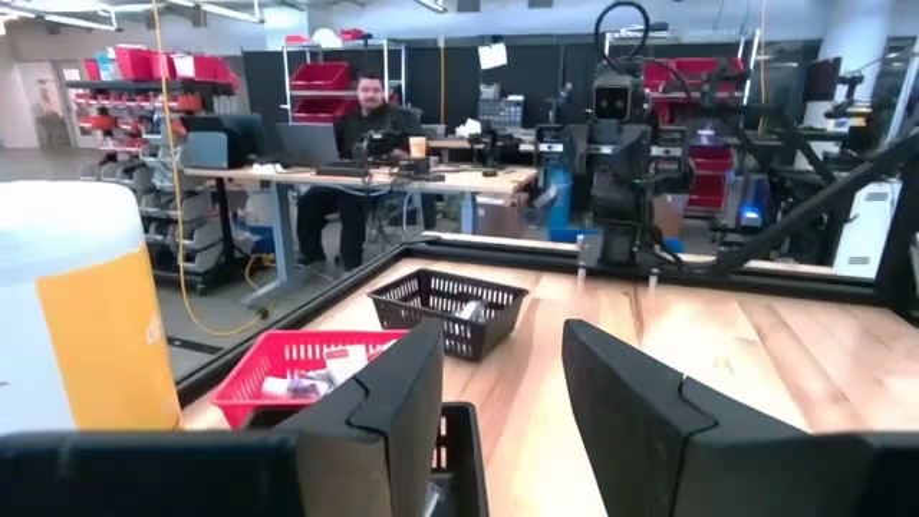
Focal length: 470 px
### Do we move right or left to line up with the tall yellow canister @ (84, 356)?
Left.

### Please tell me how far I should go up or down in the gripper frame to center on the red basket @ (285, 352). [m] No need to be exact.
Down 0.17 m.

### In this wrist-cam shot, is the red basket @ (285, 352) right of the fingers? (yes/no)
No.

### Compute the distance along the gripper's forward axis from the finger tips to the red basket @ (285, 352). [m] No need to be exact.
Around 0.28 m.

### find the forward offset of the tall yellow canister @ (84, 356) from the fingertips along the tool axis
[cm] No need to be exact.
Around 8 cm.

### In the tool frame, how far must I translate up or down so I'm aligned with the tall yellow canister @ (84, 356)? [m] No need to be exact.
Down 0.05 m.

